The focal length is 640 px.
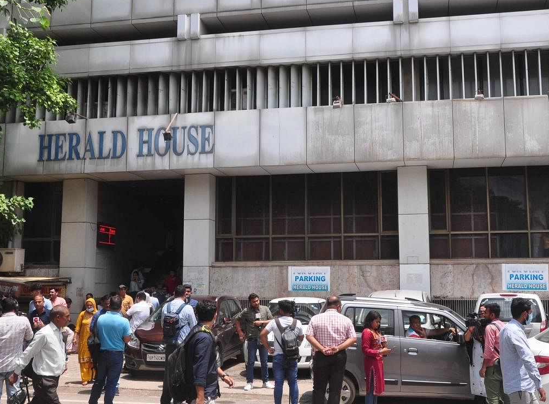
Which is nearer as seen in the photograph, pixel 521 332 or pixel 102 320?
pixel 521 332

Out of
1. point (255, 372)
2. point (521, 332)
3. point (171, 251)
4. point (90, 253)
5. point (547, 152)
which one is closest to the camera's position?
point (521, 332)

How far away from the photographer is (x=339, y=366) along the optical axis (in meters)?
8.57

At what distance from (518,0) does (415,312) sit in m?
12.5

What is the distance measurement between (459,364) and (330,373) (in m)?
2.42

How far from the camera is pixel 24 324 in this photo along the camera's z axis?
8.58 m

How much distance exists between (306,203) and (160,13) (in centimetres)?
772

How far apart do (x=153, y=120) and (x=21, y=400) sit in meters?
12.5

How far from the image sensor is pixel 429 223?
18950 millimetres

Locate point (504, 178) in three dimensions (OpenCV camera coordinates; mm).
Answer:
(6788, -702, 18855)

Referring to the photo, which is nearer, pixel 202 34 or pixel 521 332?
pixel 521 332

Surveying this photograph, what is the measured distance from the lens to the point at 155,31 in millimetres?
21128

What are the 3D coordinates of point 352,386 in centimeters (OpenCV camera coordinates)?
(120, 286, 992)

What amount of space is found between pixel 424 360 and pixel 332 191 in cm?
1033

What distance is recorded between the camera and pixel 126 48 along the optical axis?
66.6ft

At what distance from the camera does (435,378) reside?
9.83 m

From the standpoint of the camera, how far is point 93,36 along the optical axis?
70.3 ft

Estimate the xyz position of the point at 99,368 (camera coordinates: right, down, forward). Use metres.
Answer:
(-2.54, 2.40, 9.19)

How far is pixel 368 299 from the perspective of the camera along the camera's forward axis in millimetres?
10500

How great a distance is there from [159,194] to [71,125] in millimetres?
6549

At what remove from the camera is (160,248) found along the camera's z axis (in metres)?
27.3

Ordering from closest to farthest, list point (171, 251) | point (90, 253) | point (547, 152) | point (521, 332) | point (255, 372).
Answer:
point (521, 332) → point (255, 372) → point (547, 152) → point (90, 253) → point (171, 251)
